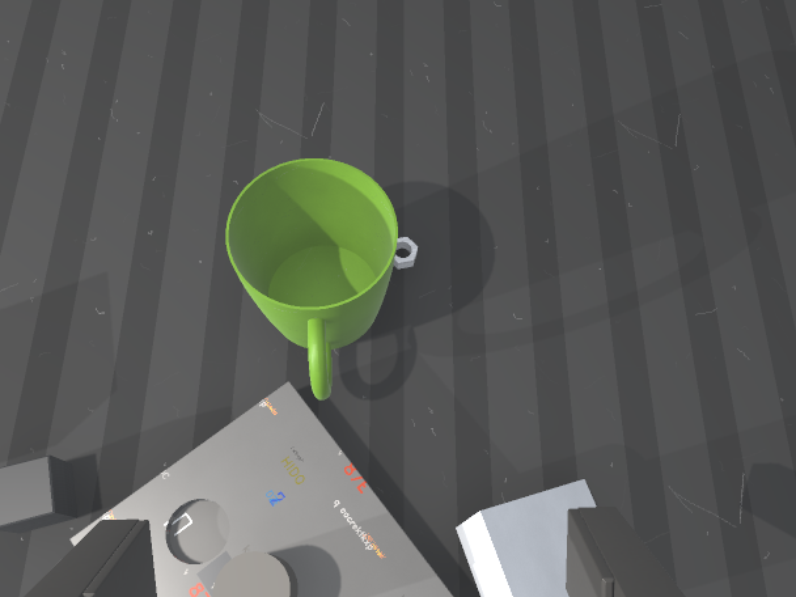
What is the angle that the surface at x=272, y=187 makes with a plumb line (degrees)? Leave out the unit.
3
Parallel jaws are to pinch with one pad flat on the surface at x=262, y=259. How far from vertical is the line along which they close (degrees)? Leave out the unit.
83
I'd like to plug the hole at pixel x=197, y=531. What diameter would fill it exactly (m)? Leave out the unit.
0.04
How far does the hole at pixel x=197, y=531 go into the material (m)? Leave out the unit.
0.01
